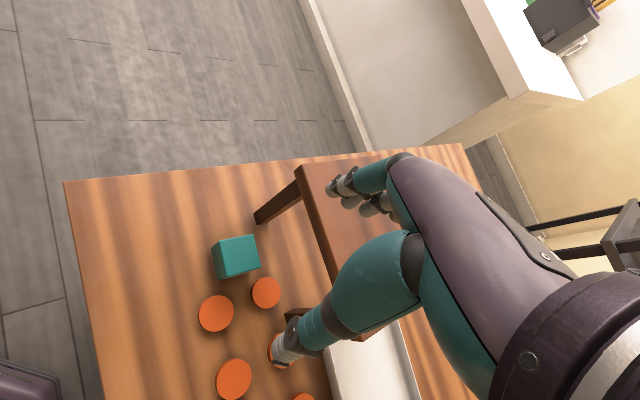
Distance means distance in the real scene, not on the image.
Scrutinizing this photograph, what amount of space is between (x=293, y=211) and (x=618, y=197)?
10.404 feet

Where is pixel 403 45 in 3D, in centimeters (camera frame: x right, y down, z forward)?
(45.5, -84.1, 152.6)

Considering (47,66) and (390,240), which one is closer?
(390,240)

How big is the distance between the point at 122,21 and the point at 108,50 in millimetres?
188

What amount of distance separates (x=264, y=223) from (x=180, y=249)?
121 millimetres

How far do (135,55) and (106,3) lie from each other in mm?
272

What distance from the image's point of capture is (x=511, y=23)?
1247mm

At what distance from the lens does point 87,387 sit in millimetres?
846

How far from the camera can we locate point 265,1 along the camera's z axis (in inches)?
72.73

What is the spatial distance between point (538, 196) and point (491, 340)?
3456mm

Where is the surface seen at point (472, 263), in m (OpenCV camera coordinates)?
(0.041, 0.017, 0.076)

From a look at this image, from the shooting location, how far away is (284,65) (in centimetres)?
175.0

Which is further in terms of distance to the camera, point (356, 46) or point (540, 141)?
point (540, 141)

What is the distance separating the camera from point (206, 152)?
1.29 metres

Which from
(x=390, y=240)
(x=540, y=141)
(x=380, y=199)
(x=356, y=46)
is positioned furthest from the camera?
(x=540, y=141)

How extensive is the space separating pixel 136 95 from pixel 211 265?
117.8 cm

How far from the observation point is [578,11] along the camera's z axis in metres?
1.33

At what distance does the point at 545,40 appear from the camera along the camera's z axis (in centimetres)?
142.2

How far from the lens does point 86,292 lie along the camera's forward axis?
0.30 metres

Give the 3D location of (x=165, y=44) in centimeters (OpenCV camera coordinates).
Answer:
(-74.7, -75.2, 135.5)

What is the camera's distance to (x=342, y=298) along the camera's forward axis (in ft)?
0.36

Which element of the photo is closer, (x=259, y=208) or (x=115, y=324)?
(x=115, y=324)

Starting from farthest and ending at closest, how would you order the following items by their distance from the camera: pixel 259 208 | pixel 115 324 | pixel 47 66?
1. pixel 47 66
2. pixel 259 208
3. pixel 115 324
